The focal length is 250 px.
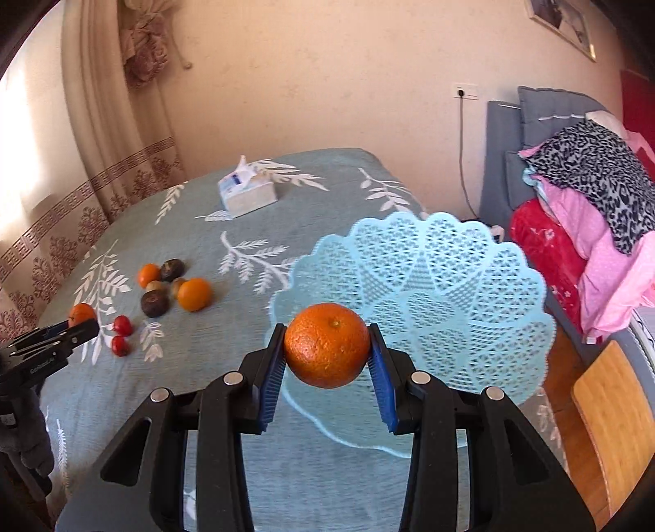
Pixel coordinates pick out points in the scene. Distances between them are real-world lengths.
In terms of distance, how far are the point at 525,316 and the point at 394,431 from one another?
155 mm

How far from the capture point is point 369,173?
483mm

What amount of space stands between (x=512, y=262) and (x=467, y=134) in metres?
1.365

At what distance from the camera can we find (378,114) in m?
1.041

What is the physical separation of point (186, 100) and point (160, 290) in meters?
1.117

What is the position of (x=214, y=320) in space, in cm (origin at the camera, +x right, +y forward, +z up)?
(-12.2, 25.7, -5.7)

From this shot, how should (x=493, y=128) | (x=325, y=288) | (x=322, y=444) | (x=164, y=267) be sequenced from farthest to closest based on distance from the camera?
1. (x=493, y=128)
2. (x=164, y=267)
3. (x=325, y=288)
4. (x=322, y=444)

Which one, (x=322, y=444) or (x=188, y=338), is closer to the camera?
(x=322, y=444)

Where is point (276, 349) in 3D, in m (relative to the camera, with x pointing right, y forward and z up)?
(-0.020, 0.098, -0.033)

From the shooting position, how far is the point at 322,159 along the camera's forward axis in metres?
0.552

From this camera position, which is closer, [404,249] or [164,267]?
[404,249]

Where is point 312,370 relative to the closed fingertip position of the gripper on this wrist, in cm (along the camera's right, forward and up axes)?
(-0.6, -3.2, -0.5)

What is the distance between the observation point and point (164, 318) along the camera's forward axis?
10.56 inches

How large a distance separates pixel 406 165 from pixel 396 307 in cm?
121.0

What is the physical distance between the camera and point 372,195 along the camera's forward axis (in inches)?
15.83

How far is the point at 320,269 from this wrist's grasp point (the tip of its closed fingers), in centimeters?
11.2

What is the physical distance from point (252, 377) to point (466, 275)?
208 millimetres

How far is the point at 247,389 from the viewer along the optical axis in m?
0.075

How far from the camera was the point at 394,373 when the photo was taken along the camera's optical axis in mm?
81

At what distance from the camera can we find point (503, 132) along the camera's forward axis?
98.7cm

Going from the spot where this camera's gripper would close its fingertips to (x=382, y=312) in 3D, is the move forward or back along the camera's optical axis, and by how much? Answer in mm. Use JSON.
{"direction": "forward", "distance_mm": 98}

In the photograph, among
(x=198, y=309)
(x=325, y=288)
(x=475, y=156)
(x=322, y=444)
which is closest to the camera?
(x=322, y=444)

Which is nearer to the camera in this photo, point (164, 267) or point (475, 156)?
point (164, 267)

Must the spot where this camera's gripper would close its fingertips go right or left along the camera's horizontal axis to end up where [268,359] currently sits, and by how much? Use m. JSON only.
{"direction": "left", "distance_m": 0.022}

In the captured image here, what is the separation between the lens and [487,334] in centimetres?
17.2

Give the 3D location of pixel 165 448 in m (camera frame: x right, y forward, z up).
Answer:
(-0.043, 0.044, -0.049)

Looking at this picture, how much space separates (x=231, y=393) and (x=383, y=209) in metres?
0.339
